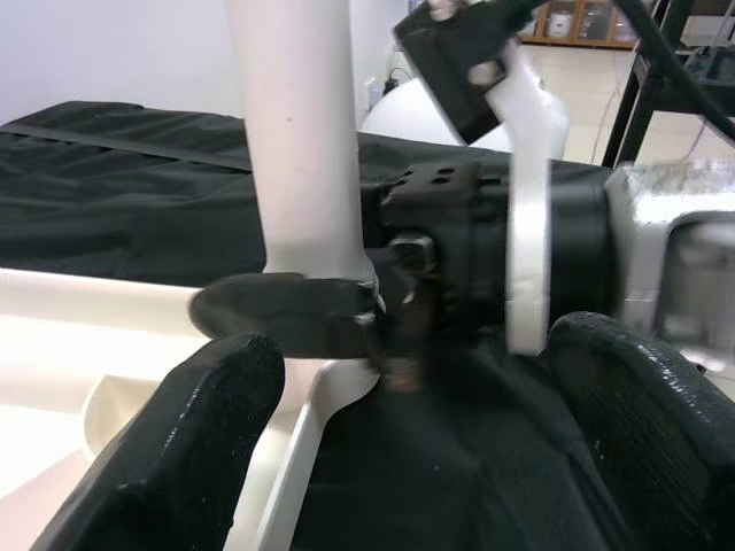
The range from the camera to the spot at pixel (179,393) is 0.07 metres.
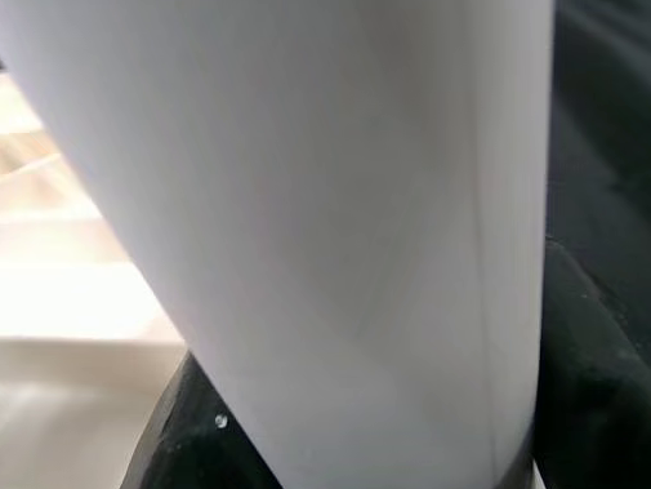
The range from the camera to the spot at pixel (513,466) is 0.06 metres.
